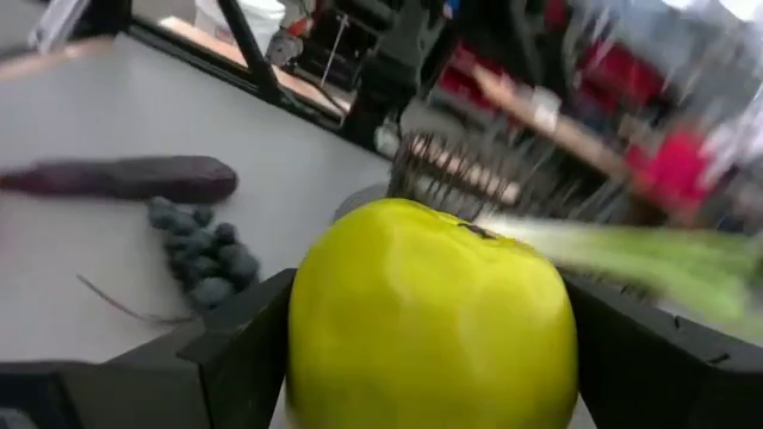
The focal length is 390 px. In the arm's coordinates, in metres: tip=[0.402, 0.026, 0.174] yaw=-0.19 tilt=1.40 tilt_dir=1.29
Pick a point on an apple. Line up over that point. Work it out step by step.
Apple: at (432, 316)
Going straight down, the gripper lands: below the image
Gap right in the image ≈ -0.009 m
Gap up in the image ≈ -0.031 m (measured in the arm's xy plane; from this camera angle, the point appears above the landing spot)
Image right, in the arm's axes = (cos(yaw), sin(yaw)) = (cos(-0.19), sin(-0.19)) = (0.982, -0.189)
Image up, in the arm's axes = (-sin(yaw), cos(yaw)) = (0.189, 0.982)
Move = gap right × image right + gap up × image up = -0.009 × (0.982, -0.189) + (-0.031) × (0.189, 0.982) = (-0.015, -0.029) m
Goal = tip + move = (0.402, 0.026) + (-0.015, -0.029) = (0.387, -0.003) m
Distance to move = √((-0.015)² + (-0.029)²) = 0.033 m
Lined up before moving (within 0.02 m)? 0.033 ≥ 0.02, so no
